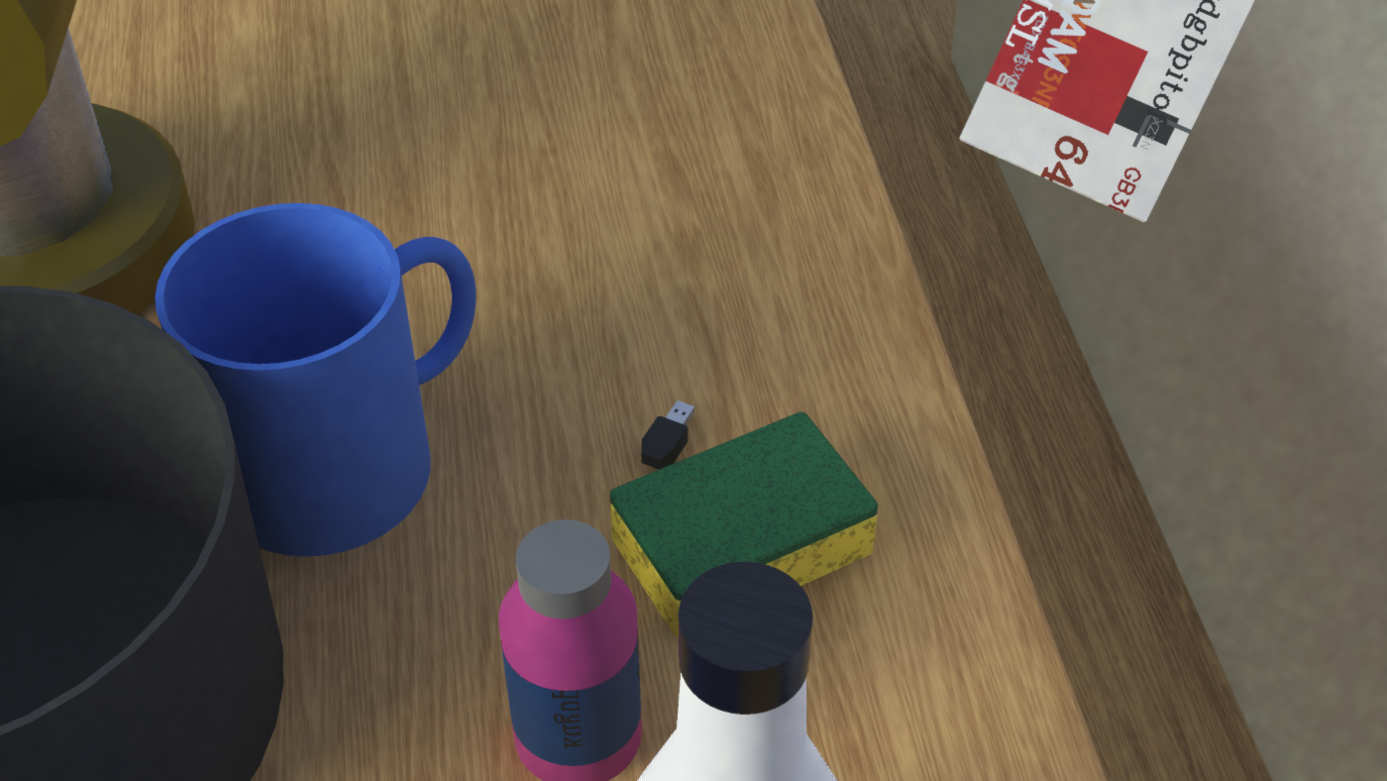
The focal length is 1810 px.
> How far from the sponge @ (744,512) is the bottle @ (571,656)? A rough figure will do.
I'd say 122mm.
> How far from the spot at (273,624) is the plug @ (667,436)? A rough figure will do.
I'd say 176mm.
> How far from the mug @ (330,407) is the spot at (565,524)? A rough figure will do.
I'd say 117mm.
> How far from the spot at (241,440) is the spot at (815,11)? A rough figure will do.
I'd say 432mm.
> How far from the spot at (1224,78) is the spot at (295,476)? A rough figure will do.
I'd say 830mm.
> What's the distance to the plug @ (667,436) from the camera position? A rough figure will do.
Somewhere near 736mm.
